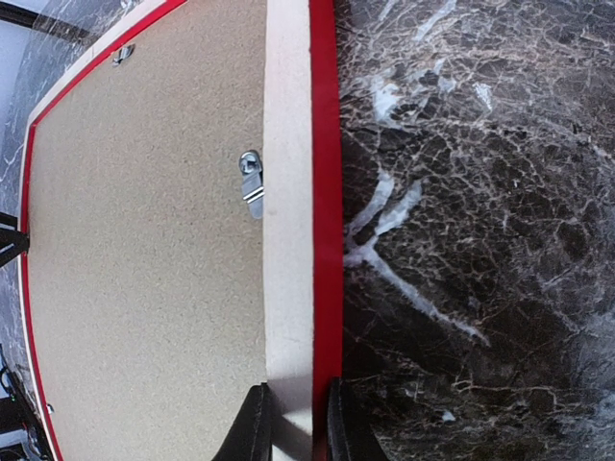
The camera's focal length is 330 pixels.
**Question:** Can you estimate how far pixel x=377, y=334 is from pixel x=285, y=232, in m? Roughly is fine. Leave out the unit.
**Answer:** 0.04

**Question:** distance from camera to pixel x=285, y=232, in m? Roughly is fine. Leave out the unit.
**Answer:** 0.09

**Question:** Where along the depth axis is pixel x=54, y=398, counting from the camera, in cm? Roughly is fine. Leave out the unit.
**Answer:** 22

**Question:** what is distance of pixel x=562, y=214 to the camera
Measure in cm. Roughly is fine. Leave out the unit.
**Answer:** 7

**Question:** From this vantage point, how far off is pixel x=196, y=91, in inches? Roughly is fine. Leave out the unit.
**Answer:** 5

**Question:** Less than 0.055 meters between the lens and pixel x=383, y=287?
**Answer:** Nope.

